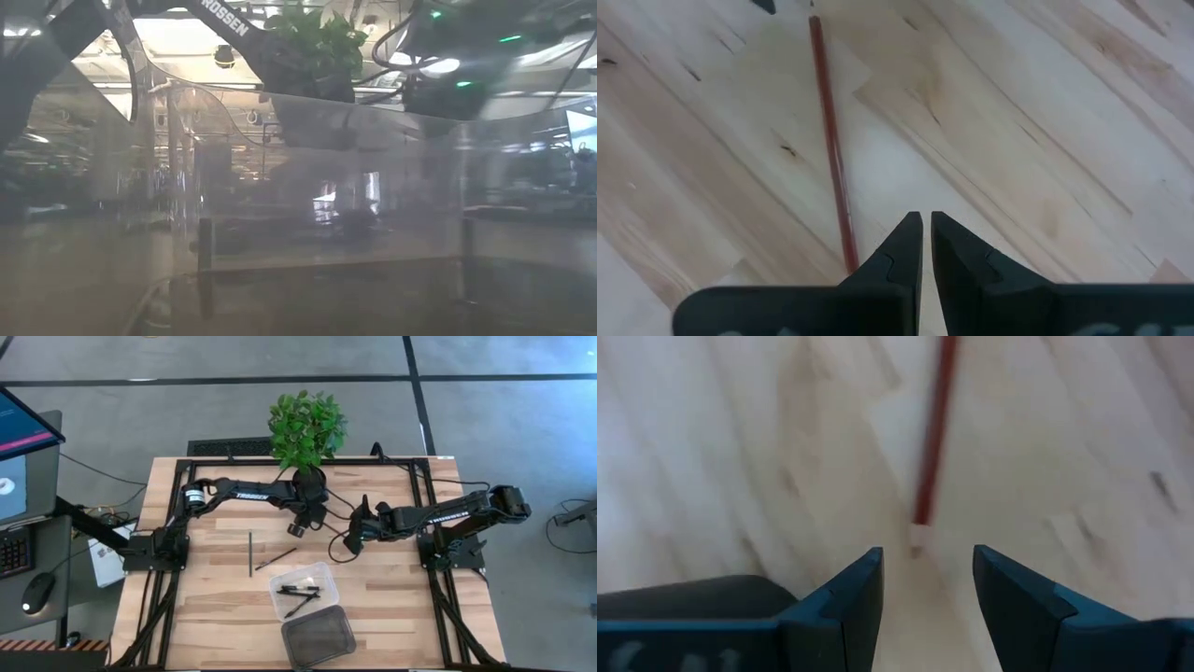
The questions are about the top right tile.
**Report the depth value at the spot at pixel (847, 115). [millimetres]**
189 mm.

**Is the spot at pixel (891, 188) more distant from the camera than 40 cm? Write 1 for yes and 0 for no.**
0

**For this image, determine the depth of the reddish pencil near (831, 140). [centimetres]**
18.3 cm.

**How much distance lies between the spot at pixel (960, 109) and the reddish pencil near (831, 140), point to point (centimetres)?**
8.5 cm.

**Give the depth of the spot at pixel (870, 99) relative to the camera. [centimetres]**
19.3 cm.

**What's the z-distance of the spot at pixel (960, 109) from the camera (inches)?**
7.7 in.

